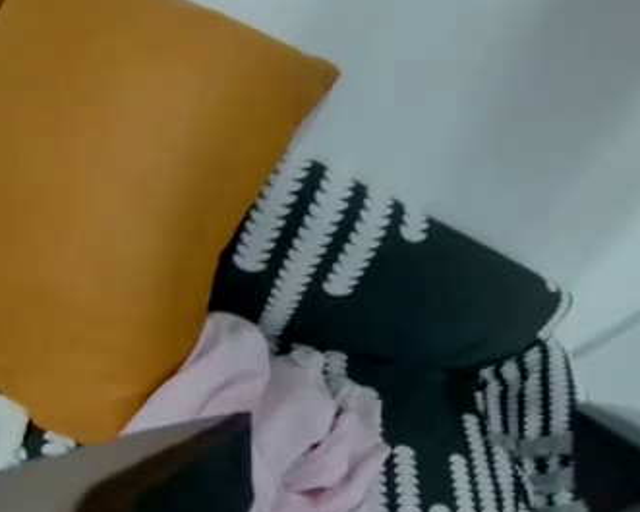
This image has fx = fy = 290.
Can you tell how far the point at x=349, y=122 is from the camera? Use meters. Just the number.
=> 0.425
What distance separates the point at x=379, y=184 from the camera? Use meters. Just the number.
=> 0.493
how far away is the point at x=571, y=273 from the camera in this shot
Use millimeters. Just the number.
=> 582
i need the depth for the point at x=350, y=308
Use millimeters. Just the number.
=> 557
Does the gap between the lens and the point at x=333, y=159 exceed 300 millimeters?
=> Yes
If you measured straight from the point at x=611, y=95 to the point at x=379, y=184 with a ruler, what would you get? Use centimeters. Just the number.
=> 43.9
